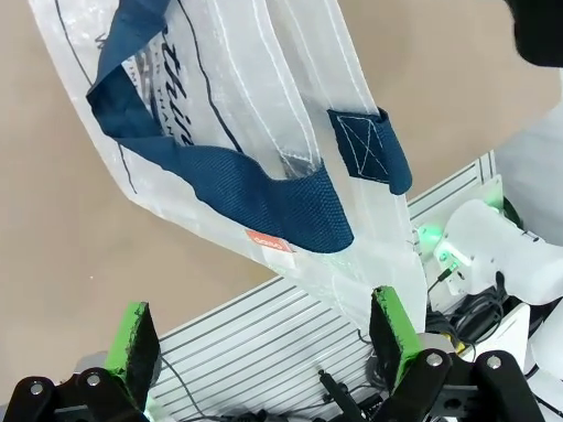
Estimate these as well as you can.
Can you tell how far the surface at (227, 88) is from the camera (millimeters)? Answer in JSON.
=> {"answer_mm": 149}
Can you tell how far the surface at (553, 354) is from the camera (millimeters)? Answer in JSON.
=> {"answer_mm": 485}
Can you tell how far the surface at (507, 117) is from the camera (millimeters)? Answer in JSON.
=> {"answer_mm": 532}
